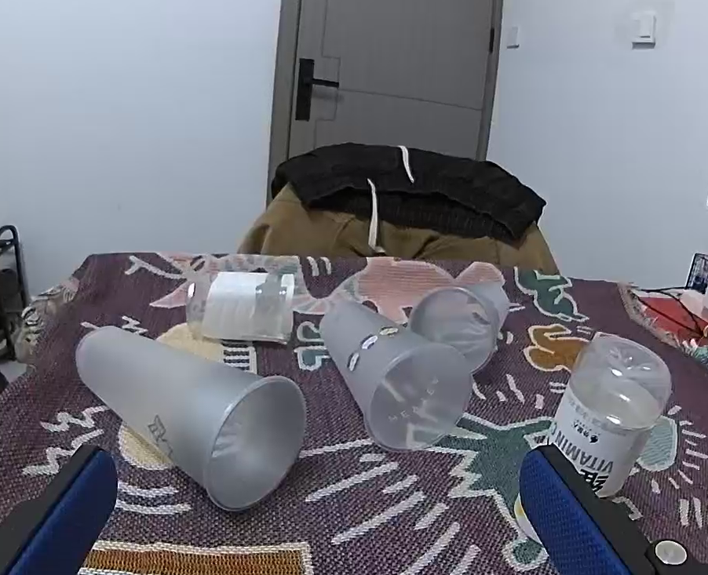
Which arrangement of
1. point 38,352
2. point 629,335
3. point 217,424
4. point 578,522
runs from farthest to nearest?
1. point 629,335
2. point 38,352
3. point 217,424
4. point 578,522

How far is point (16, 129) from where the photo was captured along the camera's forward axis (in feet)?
4.631

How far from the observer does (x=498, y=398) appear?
0.418m

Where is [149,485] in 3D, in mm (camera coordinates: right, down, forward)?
(-129, 126, 269)

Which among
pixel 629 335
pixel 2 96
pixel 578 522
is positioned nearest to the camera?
pixel 578 522

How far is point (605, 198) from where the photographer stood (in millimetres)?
1241

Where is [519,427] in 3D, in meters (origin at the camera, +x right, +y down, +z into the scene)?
(0.140, 0.115, 0.377)

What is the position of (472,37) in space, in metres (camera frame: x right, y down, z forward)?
(0.489, -0.998, 1.709)

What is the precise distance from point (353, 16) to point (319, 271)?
1.386 metres

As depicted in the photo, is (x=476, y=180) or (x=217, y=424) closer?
(x=217, y=424)

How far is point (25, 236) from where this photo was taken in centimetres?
156.7

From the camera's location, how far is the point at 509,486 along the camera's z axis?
309 mm

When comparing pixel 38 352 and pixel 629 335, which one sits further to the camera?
pixel 629 335

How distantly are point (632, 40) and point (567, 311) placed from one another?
3.131ft

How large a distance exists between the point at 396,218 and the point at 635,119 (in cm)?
80.8

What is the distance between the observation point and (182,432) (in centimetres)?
24.5

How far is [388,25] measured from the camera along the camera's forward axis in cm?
162.2

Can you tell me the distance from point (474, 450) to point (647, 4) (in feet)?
4.228

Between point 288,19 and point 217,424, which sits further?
point 288,19

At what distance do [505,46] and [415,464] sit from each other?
6.029 feet

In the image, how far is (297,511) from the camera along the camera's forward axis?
27.2 centimetres

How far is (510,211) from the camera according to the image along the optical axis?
79.7 centimetres

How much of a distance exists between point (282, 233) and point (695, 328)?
2.310 feet
